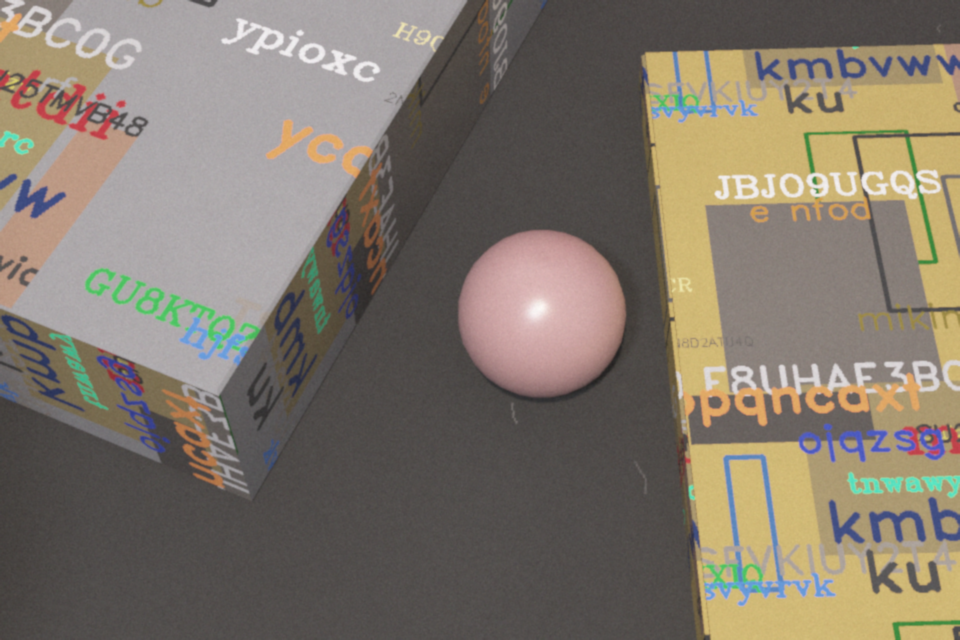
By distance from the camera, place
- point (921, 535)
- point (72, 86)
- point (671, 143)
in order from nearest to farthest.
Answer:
point (921, 535)
point (72, 86)
point (671, 143)

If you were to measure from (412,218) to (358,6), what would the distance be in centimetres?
5.7

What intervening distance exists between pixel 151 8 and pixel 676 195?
139 mm

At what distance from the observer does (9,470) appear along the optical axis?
1.188 ft

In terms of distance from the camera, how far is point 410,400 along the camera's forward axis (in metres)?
0.37

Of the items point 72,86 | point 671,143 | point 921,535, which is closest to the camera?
point 921,535

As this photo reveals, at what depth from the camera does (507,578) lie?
34.5 centimetres

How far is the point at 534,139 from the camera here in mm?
416

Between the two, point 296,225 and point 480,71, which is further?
point 480,71

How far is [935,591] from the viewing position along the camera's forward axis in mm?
327

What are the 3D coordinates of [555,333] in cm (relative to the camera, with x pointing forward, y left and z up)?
(34.1, -1.7, -0.3)

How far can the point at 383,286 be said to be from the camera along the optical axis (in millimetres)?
390

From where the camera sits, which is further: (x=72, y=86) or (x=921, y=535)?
(x=72, y=86)

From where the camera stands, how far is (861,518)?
33.7 centimetres

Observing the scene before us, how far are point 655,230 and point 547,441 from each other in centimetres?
6.7

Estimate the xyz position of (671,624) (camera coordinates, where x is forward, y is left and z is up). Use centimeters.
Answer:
(33.8, -4.3, -6.8)

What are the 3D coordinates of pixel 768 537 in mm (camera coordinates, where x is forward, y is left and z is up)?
(335, -64, -48)

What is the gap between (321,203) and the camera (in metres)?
0.34

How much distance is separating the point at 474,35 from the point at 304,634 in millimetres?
157

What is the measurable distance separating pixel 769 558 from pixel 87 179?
0.574 ft

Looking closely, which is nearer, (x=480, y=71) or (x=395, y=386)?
(x=395, y=386)

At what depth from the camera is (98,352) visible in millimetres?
324

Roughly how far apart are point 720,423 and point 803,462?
0.02m
